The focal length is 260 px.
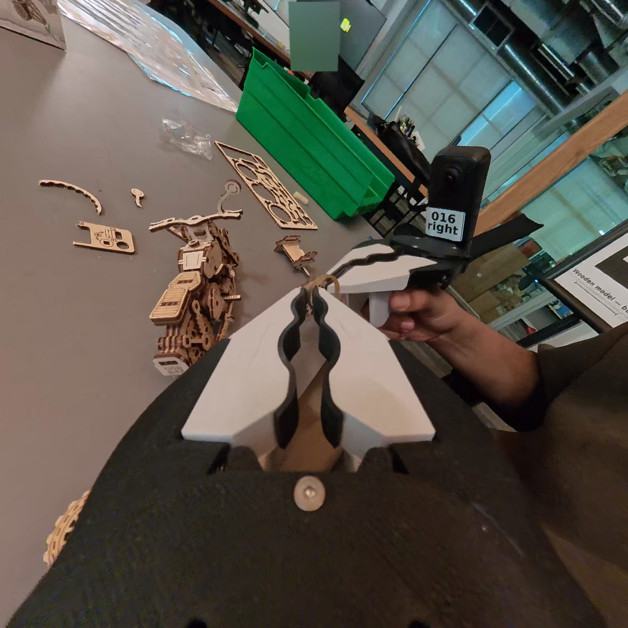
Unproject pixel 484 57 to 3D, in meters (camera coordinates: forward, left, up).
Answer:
(4.918, -3.184, 4.783)

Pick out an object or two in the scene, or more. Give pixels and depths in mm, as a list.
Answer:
- plastic bag [186, 137]: 321 mm
- curved strip [73, 190]: 190 mm
- grey table [68, 118]: 227 mm
- wooden motorcycle model [197, 288]: 153 mm
- flat cut-out plate [105, 237]: 180 mm
- green bin [305, 143]: 446 mm

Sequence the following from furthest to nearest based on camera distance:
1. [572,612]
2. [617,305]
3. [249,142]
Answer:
[617,305], [249,142], [572,612]

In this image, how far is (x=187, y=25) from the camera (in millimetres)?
2660

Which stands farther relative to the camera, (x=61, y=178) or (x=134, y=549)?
(x=61, y=178)

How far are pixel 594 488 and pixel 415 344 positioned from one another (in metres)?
0.95

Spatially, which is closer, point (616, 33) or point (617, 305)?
point (617, 305)

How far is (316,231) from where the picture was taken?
1.344 ft

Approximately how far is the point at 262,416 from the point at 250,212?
0.30m

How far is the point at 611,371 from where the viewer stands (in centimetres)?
22.2

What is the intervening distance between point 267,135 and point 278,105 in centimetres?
5.0

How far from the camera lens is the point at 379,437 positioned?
0.06m

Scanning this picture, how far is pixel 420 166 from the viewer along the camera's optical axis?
144.2cm

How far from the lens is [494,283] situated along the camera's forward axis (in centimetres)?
385.3

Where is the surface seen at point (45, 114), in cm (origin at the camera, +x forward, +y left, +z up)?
(21.5, 21.9, 16.2)

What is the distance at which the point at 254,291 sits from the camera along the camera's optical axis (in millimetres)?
244

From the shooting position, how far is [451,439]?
0.209 ft

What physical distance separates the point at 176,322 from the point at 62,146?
200 millimetres
